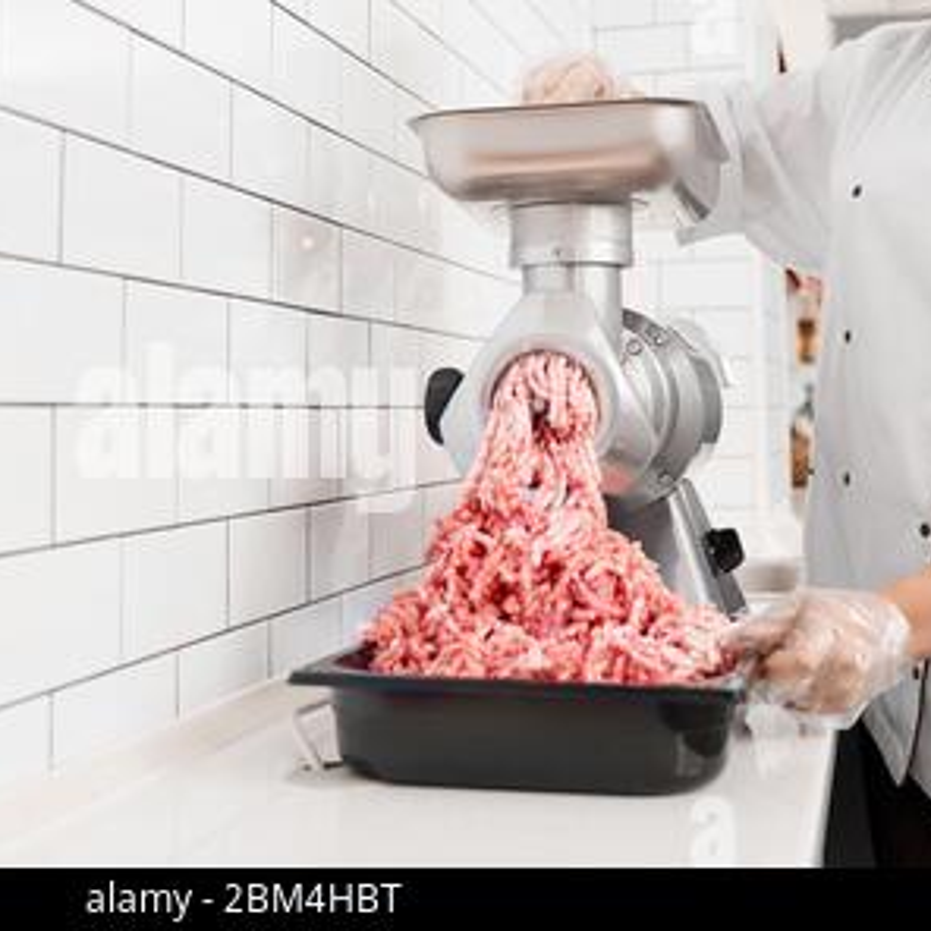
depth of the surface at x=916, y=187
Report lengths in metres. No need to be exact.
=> approximately 1.9 m
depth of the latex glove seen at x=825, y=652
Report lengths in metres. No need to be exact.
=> approximately 1.5 m
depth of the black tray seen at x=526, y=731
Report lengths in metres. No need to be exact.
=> approximately 1.5 m
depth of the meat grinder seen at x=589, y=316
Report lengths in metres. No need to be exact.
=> approximately 1.7 m
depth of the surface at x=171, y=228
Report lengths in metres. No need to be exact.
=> approximately 1.6 m
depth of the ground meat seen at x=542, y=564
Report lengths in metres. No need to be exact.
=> approximately 1.6 m
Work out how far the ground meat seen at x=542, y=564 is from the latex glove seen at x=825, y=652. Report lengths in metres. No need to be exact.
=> approximately 0.2 m
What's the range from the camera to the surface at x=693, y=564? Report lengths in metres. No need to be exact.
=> approximately 1.8 m
